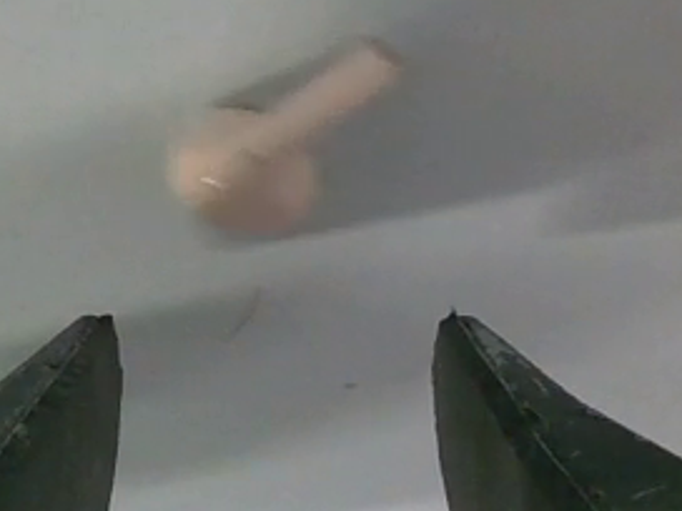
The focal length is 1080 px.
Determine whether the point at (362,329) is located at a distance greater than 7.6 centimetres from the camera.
yes

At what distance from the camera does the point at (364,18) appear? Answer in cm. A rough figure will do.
12

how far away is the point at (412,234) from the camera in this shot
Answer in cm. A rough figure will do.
16

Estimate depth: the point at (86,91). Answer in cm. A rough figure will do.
13

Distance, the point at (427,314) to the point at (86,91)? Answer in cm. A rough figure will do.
7

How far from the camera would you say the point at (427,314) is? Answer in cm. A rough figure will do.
18

